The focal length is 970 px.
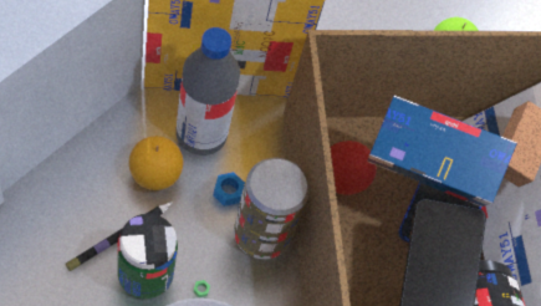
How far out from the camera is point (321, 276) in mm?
973

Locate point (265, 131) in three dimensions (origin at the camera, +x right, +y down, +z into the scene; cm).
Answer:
(-0.6, -2.6, 116.1)

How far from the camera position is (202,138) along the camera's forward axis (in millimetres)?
1099

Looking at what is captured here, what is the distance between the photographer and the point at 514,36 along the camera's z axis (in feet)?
3.497

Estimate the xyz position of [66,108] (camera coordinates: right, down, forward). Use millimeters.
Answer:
(-223, -49, 1058)

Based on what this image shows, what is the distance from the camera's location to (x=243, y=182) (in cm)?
110.5

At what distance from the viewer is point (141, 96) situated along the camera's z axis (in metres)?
1.160

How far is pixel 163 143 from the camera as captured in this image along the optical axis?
1.071 m

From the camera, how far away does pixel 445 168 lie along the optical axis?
96.0 cm

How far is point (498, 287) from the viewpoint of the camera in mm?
979

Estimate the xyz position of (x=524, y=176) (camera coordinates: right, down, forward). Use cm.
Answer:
(26.1, 2.4, 102.2)

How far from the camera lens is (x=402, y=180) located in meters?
1.152
